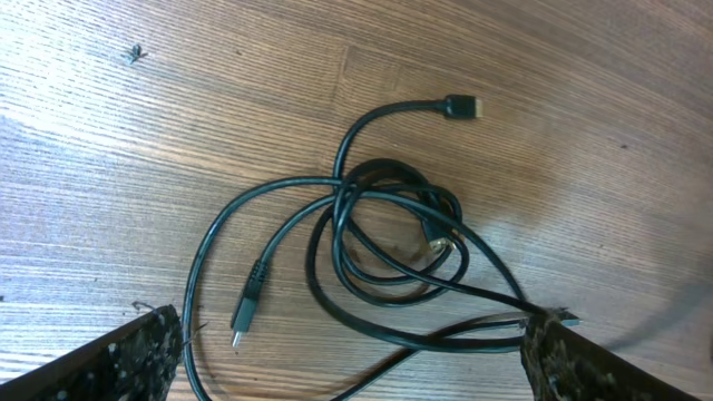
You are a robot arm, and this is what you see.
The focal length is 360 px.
Would the small plug @ x=246, y=307 remain out ahead of the end effector after it moves 300 millimetres forward?
no

which way to nudge the arm for the small plug @ x=246, y=307, left or right
left

